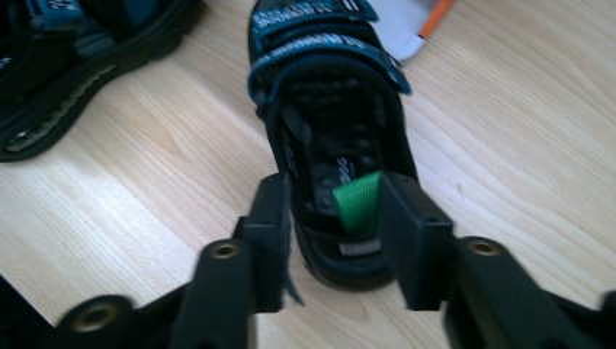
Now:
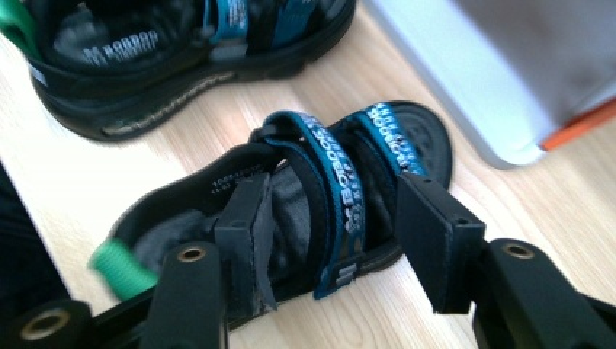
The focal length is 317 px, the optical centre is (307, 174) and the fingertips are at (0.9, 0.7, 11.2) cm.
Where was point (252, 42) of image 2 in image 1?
[112, 28]
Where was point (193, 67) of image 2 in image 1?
[67, 66]
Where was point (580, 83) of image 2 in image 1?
out of view
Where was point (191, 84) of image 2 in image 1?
[77, 85]
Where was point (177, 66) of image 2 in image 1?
[42, 66]
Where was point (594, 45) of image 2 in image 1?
out of view
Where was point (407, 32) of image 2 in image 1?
out of view
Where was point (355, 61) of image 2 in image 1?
[229, 19]
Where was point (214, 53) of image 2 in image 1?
[77, 46]
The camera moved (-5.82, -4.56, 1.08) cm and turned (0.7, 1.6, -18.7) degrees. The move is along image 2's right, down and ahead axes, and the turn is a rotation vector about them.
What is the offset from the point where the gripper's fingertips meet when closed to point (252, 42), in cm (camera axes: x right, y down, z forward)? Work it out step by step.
Match in image 1: (112, 28)
Lens distortion: small
Corrected for the turn = (112, 28) rotated by (-0.7, -1.6, 18.7) degrees = (159, -26)
Parallax in x = 159 - 252 = -93 px
Pixels from centre = 159 - 307 = -148 px
Depth = (focal length × move right - pixels from centre × move ahead) / parallax = (317 × (-5.82) - (-148) × 1.08) / (-93) = (-1844.94 - (-159.84)) / (-93) = -1685.1 / (-93) = 18.1 cm
Right of the camera = (x - centre x) × depth / focal length = (252 - 307) × 18.1 / 317 = -3.1 cm
Down from the camera = (y - centre y) × depth / focal length = (42 - 174) × 18.1 / 317 = -7.5 cm
Offset = (right, down, depth) - fingertips = (-3.1, -7.5, 18.1) - (0.9, 0.7, 11.2) = (-4.0, -8.2, 6.9) cm
Would closing now pinch that exact spot? no
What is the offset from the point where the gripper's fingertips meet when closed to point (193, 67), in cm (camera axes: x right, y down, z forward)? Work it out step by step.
Match in image 1: (67, 66)
Lens distortion: small
Corrected for the turn = (67, 66) rotated by (-0.7, -1.6, 18.7) degrees = (102, -5)
Parallax in x = 102 - 193 = -91 px
Pixels from centre = 102 - 307 = -205 px
Depth = (focal length × move right - pixels from centre × move ahead) / parallax = (317 × (-5.82) - (-205) × 1.08) / (-91) = (-1844.94 - (-221.4)) / (-91) = -1623.54 / (-91) = 17.8 cm
Right of the camera = (x - centre x) × depth / focal length = (193 - 307) × 17.8 / 317 = -6.4 cm
Down from the camera = (y - centre y) × depth / focal length = (67 - 174) × 17.8 / 317 = -6.0 cm
Offset = (right, down, depth) - fingertips = (-6.4, -6.0, 17.8) - (0.9, 0.7, 11.2) = (-7.3, -6.7, 6.6) cm
Would closing now pinch that exact spot? no
